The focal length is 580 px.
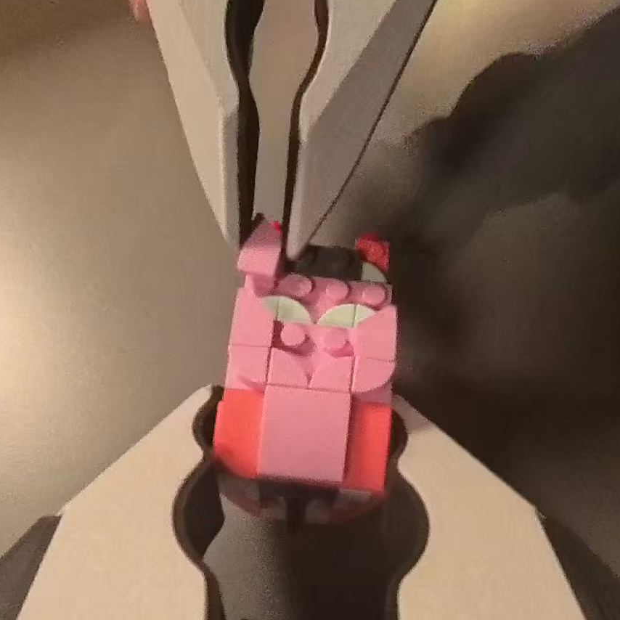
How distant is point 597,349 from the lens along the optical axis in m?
0.177

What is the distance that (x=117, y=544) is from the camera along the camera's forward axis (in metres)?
0.082

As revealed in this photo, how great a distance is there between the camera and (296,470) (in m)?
0.105

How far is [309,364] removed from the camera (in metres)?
0.116

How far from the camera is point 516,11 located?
0.874ft

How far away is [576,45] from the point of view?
255 mm

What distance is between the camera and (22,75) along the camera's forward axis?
0.246 metres

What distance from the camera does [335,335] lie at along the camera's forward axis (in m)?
0.118

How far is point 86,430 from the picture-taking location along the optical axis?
16.2cm
